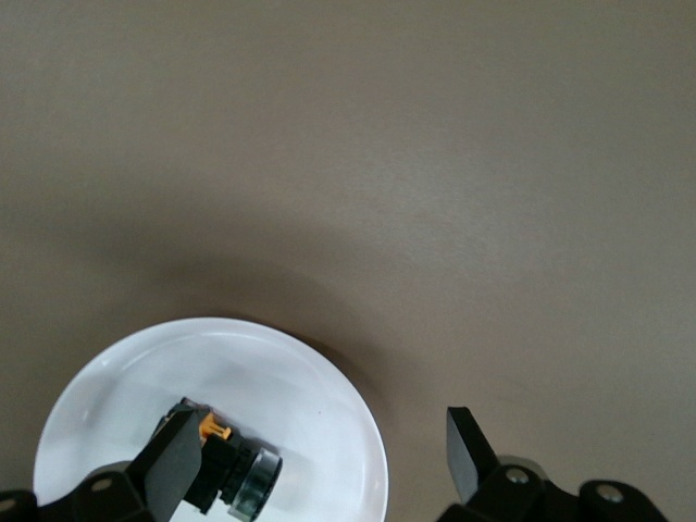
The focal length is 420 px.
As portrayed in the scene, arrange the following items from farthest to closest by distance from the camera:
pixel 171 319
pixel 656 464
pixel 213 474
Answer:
pixel 656 464
pixel 171 319
pixel 213 474

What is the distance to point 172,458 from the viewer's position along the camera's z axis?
12.7 centimetres

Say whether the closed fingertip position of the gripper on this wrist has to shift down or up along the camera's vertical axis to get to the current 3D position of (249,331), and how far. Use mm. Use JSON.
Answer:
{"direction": "up", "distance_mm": 23}

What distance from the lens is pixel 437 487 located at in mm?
247

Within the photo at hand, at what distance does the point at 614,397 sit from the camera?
9.72 inches

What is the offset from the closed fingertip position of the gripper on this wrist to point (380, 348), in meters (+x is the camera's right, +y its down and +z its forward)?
(0.028, -0.011, 0.074)

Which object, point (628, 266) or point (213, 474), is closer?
point (213, 474)

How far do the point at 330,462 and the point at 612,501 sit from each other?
0.175 m

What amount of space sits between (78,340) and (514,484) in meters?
0.230

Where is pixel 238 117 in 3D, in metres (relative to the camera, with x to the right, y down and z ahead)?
(-0.060, -0.077, 0.224)

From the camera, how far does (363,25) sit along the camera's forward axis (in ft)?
0.730

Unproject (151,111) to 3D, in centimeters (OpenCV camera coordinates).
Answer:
(-10.5, -8.0, 22.2)

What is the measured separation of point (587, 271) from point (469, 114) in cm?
11.2

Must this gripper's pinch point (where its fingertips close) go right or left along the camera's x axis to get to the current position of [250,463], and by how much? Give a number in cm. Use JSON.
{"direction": "left", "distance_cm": 4.0}

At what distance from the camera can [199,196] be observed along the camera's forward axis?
226mm

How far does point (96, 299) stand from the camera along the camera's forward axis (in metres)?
0.228

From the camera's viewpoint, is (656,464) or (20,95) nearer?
(20,95)

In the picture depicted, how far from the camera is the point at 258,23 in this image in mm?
220

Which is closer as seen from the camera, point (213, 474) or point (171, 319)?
point (213, 474)

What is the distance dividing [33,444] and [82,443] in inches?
1.19

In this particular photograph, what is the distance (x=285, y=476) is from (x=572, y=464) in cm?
17.0

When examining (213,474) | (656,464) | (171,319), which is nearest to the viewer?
(213,474)

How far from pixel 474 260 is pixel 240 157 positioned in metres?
0.140

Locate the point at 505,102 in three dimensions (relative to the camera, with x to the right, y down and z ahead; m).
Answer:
(0.085, -0.088, 0.229)

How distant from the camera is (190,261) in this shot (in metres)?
0.229

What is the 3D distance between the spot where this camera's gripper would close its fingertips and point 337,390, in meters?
0.067

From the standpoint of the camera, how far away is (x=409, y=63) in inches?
8.88
